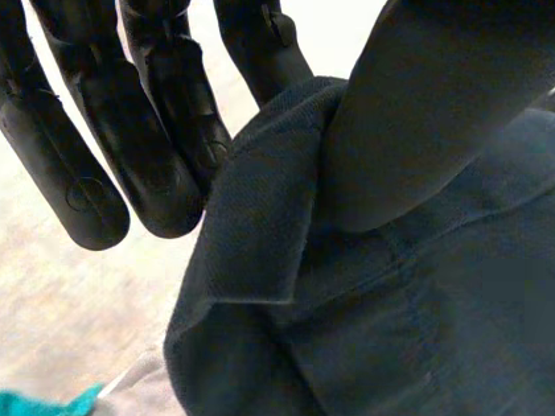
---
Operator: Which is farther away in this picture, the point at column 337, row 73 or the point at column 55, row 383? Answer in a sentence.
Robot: In terms of distance to the camera, between the point at column 337, row 73 and the point at column 55, row 383 the larger belongs to the point at column 337, row 73.
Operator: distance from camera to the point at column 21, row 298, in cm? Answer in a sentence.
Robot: From the lens, the point at column 21, row 298 is about 68.4 centimetres away.
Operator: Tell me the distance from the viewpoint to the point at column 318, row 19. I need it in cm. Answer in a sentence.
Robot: Measured from the camera, the point at column 318, row 19 is 85.7 centimetres away.
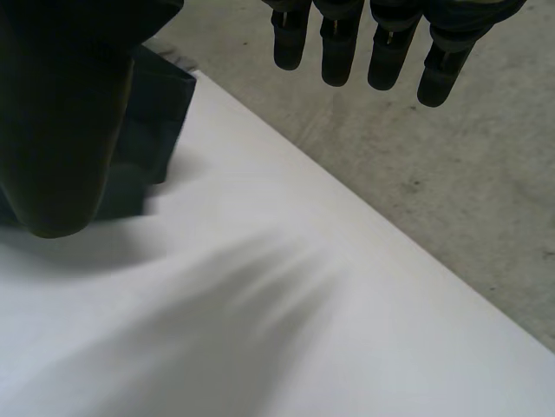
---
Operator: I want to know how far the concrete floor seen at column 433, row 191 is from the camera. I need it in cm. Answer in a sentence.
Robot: From the viewpoint of this photo, the concrete floor seen at column 433, row 191 is 53.5 centimetres away.
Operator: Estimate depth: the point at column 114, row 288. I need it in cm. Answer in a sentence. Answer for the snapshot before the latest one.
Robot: From where the picture was taken, the point at column 114, row 288 is about 74.3 centimetres away.
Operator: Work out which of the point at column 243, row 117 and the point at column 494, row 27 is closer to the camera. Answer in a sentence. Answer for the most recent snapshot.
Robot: Of the point at column 243, row 117 and the point at column 494, row 27, the camera is closer to the point at column 494, row 27.
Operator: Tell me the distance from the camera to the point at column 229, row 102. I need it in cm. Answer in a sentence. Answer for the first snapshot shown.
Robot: The point at column 229, row 102 sits 80.0 centimetres from the camera.
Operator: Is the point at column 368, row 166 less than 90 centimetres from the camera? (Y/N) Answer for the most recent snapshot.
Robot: Y
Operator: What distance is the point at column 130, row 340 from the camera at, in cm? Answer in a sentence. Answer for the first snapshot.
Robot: Relative to the camera, the point at column 130, row 340 sits at a depth of 75.9 centimetres.
